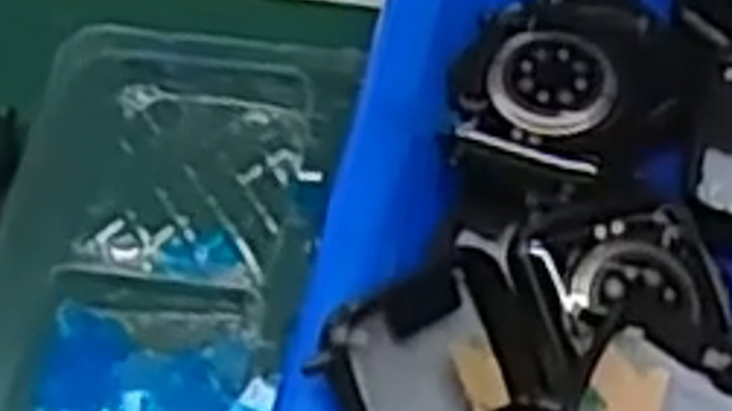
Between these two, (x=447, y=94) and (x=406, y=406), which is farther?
(x=447, y=94)

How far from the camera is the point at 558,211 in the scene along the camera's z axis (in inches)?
11.69

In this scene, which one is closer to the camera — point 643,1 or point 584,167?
point 584,167

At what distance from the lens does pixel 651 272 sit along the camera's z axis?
0.960 ft

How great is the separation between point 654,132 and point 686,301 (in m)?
0.04

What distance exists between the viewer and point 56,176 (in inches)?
13.39

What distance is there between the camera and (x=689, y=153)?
31.4cm

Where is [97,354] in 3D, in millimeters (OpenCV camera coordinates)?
(-53, 30, 326)

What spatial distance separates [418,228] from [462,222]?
1.5 cm

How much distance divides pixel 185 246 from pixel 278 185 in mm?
24

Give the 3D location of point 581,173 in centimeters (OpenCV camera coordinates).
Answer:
(4.0, -0.6, 30.5)

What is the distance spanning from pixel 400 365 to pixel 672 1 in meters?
0.11

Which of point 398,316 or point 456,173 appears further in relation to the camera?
point 456,173

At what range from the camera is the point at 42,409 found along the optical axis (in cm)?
31.5

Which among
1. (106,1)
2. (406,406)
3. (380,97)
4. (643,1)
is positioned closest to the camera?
(406,406)

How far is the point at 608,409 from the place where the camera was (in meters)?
0.28

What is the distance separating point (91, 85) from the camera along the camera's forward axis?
1.155ft

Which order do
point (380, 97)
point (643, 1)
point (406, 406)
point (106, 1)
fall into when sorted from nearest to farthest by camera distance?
point (406, 406), point (380, 97), point (643, 1), point (106, 1)

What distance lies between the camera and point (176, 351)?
1.051ft

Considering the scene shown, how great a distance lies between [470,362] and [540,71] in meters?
0.06

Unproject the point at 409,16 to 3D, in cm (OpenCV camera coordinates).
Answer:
(0.8, -3.7, 32.0)

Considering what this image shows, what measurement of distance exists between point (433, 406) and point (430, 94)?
6.4 cm

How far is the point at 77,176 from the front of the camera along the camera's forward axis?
341 mm
